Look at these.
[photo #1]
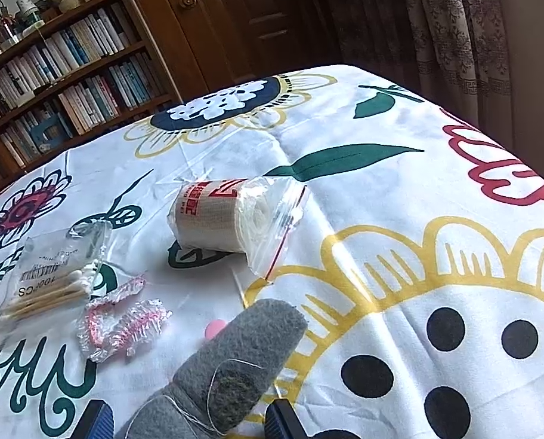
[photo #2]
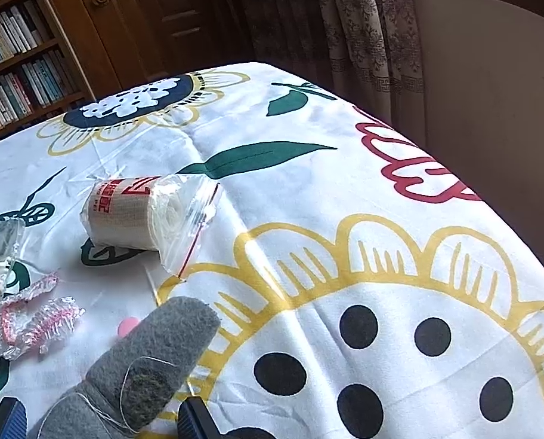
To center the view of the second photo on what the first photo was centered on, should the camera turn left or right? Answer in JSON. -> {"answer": "left"}
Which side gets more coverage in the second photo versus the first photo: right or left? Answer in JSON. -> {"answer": "right"}
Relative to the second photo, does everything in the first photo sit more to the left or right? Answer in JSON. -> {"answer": "right"}
